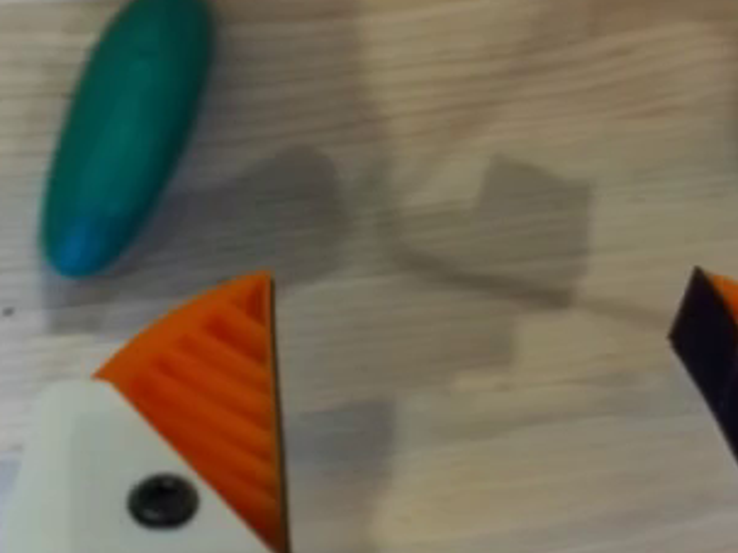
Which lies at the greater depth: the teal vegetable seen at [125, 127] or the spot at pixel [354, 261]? The spot at pixel [354, 261].
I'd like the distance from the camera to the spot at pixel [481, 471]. 309mm.
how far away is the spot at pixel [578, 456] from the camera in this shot 317mm.
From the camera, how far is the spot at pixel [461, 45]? 274mm.
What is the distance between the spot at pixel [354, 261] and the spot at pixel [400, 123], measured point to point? 45mm.
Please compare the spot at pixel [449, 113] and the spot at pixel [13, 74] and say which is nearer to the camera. The spot at pixel [13, 74].
